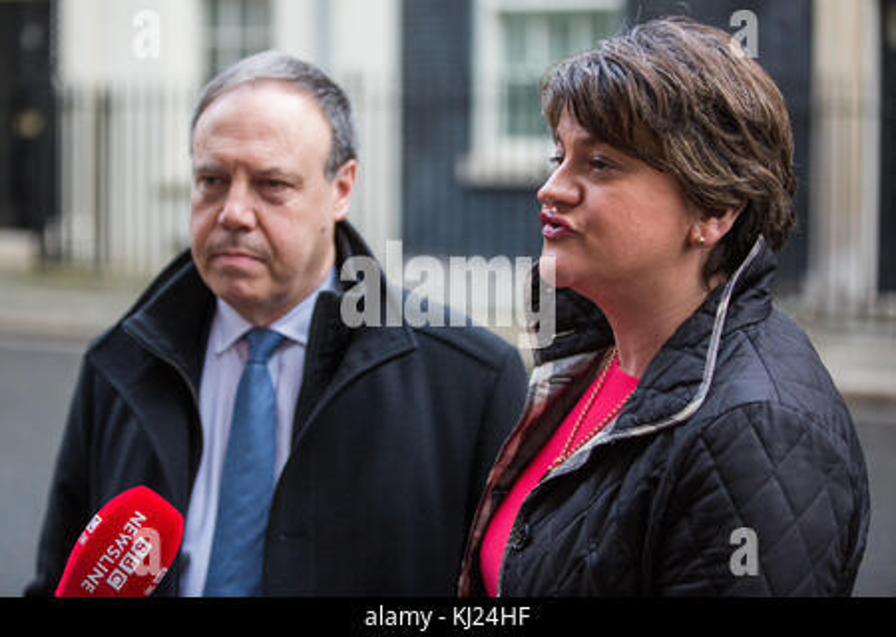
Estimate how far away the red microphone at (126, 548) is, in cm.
198.2
